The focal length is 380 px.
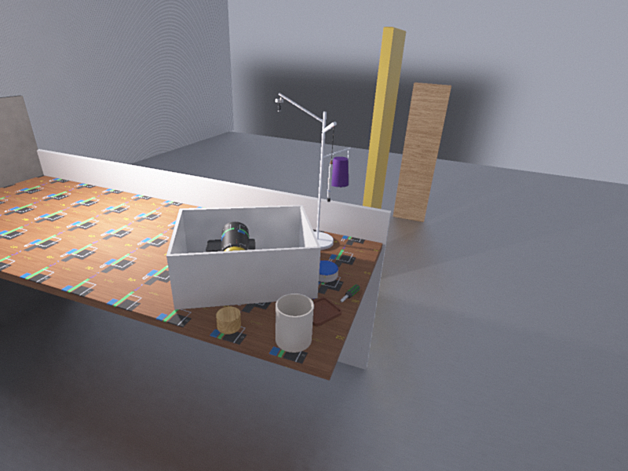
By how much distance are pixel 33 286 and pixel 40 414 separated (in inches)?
26.43

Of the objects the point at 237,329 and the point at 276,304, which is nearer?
the point at 276,304

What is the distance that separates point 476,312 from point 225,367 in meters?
1.414

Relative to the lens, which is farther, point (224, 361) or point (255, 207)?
point (224, 361)

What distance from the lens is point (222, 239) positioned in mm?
1093

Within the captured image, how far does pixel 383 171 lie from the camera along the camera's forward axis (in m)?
2.333

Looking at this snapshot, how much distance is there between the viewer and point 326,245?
137.4 centimetres

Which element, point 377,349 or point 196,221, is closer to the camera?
point 196,221

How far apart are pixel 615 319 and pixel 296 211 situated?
2.067 meters

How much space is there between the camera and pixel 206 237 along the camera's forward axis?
1.274m

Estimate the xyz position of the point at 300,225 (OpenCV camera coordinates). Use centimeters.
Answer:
(-4.8, -3.4, 131.2)

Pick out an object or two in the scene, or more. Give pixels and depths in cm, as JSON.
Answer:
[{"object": "can", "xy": [327, 272], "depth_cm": 117.7}, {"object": "tray", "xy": [324, 311], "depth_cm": 105.6}, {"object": "cup", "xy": [340, 172], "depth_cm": 134.6}, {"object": "mug", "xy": [293, 327], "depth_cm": 88.1}]

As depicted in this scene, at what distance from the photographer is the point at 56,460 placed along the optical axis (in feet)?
4.308

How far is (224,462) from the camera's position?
133.4 cm

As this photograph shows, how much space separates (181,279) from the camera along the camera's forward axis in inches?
39.27

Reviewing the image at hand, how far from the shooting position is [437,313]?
214.0 cm

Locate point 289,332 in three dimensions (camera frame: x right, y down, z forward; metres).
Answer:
(-0.058, 0.228, 0.888)

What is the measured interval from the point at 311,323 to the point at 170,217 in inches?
35.96
